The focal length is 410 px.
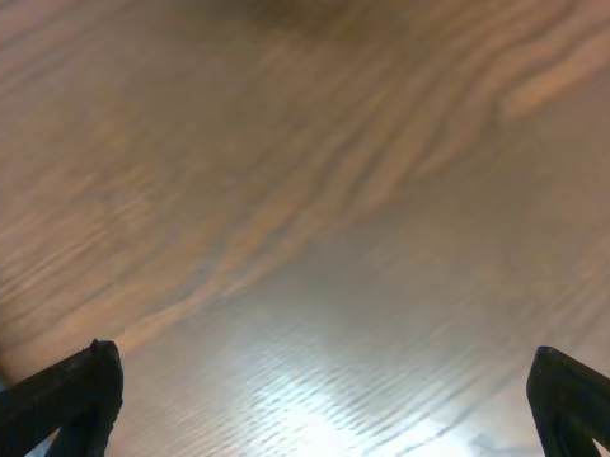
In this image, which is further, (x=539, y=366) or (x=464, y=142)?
(x=464, y=142)

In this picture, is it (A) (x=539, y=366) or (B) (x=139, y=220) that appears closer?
(A) (x=539, y=366)

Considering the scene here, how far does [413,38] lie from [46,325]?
0.32 meters

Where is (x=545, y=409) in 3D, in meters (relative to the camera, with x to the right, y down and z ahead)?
(0.052, 0.039, 0.087)

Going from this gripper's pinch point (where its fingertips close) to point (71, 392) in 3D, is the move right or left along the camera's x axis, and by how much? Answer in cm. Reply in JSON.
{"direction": "left", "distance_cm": 4.8}

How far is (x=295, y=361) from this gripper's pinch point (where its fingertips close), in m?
0.20

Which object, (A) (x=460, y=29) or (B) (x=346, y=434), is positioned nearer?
(A) (x=460, y=29)

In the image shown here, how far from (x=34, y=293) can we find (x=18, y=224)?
1.95 inches

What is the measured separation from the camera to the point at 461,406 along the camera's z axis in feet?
0.94

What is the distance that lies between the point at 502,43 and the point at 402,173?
0.354ft

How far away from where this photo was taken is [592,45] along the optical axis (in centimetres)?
26.2

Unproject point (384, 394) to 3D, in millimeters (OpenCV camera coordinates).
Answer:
(56, 117, 288)

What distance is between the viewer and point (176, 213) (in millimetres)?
284

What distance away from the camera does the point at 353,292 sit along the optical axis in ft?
0.93

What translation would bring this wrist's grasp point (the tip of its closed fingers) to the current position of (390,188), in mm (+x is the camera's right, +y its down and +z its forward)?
(54, -61, 181)

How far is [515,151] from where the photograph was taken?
10.64 inches

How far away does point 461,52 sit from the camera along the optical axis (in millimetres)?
267

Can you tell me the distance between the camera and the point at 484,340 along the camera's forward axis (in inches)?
11.08

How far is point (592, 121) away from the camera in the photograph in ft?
0.87

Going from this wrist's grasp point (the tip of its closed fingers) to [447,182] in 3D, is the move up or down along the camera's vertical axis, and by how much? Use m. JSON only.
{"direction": "up", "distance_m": 0.066}

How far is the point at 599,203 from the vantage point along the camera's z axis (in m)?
0.27

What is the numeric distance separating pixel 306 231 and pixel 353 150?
0.06 m

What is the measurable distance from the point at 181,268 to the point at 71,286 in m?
0.08

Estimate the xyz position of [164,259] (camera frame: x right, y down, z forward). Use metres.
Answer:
(-0.096, 0.021, 0.287)

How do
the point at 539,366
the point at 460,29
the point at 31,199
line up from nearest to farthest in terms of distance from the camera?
the point at 539,366 → the point at 460,29 → the point at 31,199

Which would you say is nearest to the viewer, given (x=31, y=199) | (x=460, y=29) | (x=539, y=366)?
(x=539, y=366)

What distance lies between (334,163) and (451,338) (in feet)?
0.48
